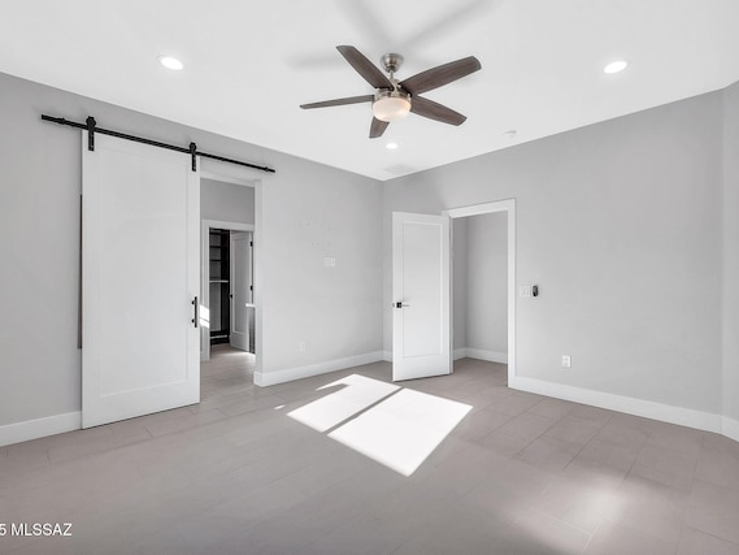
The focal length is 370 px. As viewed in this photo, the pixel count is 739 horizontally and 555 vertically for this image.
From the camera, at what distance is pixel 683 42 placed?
2.37 meters

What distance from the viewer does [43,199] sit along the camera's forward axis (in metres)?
2.99

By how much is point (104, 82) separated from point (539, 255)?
4.33 m

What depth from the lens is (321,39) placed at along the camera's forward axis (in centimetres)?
240

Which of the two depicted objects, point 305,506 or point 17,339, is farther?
point 17,339

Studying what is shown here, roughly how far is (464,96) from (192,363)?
3556 millimetres

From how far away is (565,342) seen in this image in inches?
153

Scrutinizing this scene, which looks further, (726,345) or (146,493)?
(726,345)

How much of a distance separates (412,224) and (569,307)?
2051mm

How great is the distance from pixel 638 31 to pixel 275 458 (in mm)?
3644

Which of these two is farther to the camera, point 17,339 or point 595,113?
point 595,113

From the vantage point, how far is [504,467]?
2495 mm

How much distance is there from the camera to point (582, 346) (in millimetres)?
3764

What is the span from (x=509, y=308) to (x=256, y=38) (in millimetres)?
3617

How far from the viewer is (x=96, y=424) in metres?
3.18

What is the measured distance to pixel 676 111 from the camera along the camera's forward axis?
126 inches

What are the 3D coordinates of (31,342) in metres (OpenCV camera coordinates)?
(-2.63, 0.51, 2.93)

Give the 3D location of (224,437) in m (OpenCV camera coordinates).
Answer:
(-1.16, 1.27, 2.98)

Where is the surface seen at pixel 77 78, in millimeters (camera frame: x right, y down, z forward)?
(-2260, -1538, 2899)

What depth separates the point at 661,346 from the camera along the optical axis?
3.29 meters

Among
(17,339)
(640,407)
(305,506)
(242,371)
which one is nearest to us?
(305,506)

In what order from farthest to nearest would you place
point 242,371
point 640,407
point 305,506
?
point 242,371 → point 640,407 → point 305,506

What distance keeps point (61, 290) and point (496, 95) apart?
3930 mm
